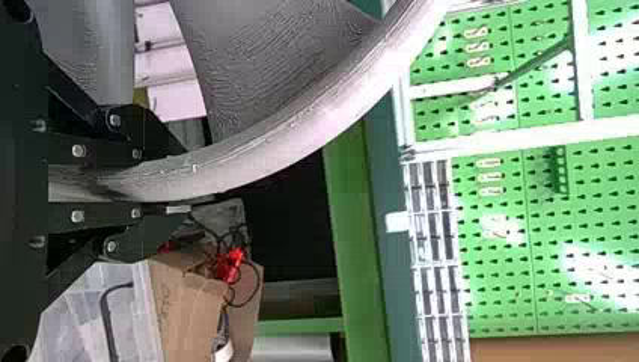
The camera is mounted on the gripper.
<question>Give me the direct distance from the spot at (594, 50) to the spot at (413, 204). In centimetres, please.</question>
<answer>80.1 cm</answer>
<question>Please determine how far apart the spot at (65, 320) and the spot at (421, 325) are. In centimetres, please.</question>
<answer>96.8 cm</answer>
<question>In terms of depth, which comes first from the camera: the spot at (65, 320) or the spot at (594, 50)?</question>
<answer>The spot at (65, 320)</answer>
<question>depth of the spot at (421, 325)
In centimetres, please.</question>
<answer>103.6 cm</answer>
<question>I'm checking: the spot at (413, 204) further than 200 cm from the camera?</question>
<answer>No</answer>
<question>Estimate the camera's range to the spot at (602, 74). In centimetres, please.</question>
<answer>107.1 cm</answer>
